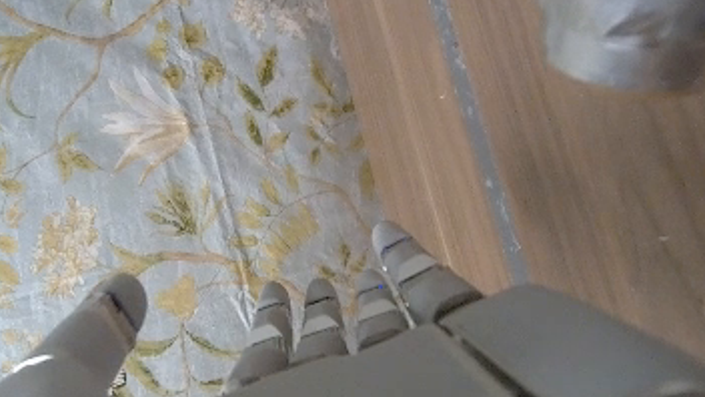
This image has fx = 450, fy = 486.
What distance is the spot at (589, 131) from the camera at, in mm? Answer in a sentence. The spot at (589, 131) has a depth from the camera of 187 mm.
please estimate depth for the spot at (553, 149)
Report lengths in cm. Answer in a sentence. From the viewpoint of this photo, the spot at (553, 149) is 20.8 cm away.
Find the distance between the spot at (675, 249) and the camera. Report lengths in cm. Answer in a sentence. Measured from the camera, the spot at (675, 249) is 16.2 cm away.
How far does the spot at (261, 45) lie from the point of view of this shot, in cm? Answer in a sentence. The range from the camera to the spot at (261, 45) is 51.4 cm.
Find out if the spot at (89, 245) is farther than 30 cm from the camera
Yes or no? Yes
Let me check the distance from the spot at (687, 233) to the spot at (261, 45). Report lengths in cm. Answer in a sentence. In the real scene, the spot at (687, 233) and the spot at (261, 45) are separated by 44.4 cm, point to point.
